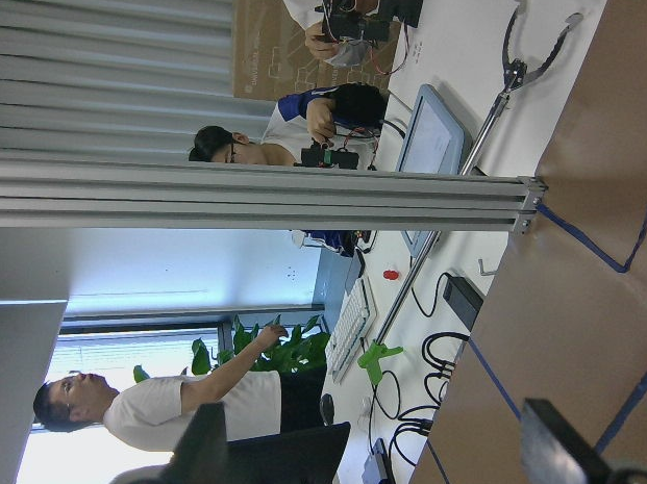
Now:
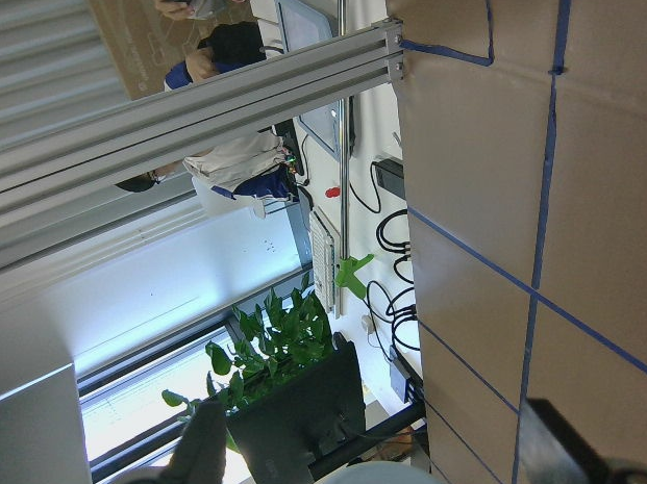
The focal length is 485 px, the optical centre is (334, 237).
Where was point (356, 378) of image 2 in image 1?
[337, 461]
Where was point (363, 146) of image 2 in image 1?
[442, 252]
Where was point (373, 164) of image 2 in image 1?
[446, 275]
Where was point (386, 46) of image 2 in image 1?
[523, 202]
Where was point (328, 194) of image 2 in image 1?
[386, 274]
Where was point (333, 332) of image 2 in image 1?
[325, 392]
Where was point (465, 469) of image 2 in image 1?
out of view
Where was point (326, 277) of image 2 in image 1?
[345, 343]
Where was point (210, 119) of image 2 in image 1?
[347, 207]
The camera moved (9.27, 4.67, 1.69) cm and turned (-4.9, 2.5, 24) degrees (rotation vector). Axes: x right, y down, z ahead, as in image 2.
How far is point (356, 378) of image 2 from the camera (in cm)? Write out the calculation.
In image 1: (337, 461)
Lens distortion: small
Without the rotation = (337, 461) rotated by (4.9, -2.5, -24) degrees = (396, 398)
Disparity in x = 396 - 356 = 40 px
Pixels from centre = 396 - 334 = 62 px
Depth = (focal length * move right - pixels from centre * move ahead) / disparity = (485 * 9.27 - 62 * 1.69) / 40 = (4495.95 - 104.78) / 40 = 4391.17 / 40 = 109.8 cm
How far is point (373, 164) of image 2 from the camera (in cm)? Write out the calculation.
In image 1: (446, 275)
Lens distortion: small
Without the rotation = (446, 275) rotated by (4.9, -2.5, -24) degrees = (422, 190)
Disparity in x = 422 - 373 = 49 px
Pixels from centre = 422 - 334 = 88 px
Depth = (focal length * move right - pixels from centre * move ahead) / disparity = (485 * 9.27 - 88 * 1.69) / 49 = (4495.95 - 148.72) / 49 = 4347.23 / 49 = 88.7 cm
